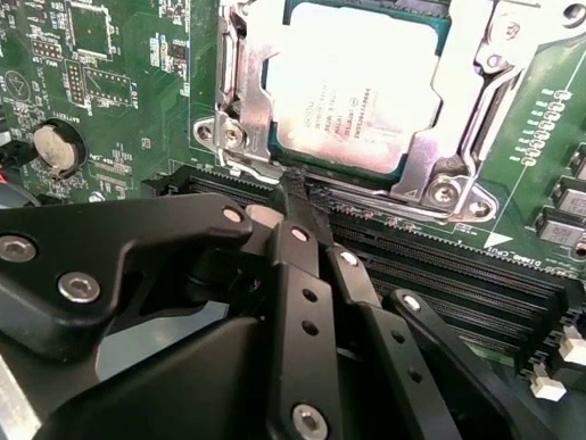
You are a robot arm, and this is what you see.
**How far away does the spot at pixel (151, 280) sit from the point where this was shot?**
9.3 centimeters

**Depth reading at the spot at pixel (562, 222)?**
13.2 centimeters

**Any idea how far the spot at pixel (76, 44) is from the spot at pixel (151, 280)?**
10.8 centimeters

